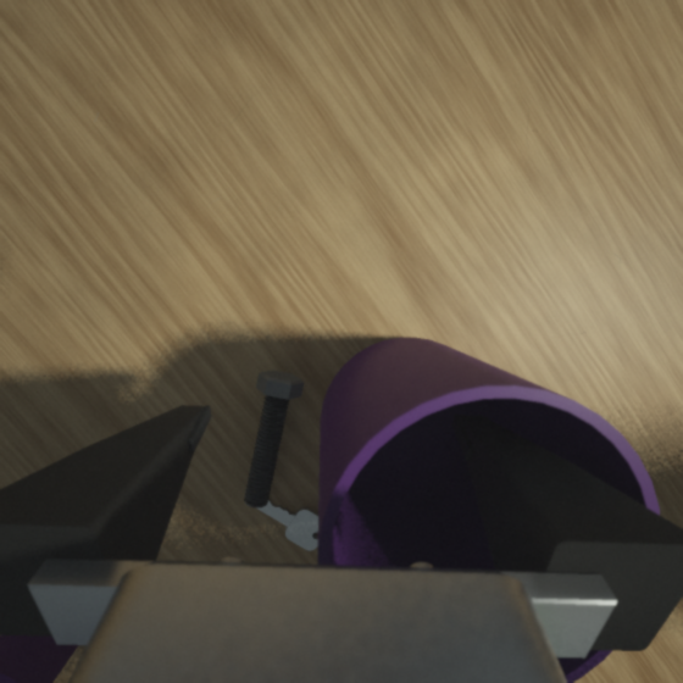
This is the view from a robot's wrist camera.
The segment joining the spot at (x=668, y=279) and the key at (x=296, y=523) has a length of 22.3 cm.
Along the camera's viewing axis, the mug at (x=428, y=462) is 19.8 cm out.
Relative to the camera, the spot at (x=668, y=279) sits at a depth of 19.7 cm.
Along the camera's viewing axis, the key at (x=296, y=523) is 20.0 cm out.
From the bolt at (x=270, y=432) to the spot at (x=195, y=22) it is 18.5 cm.
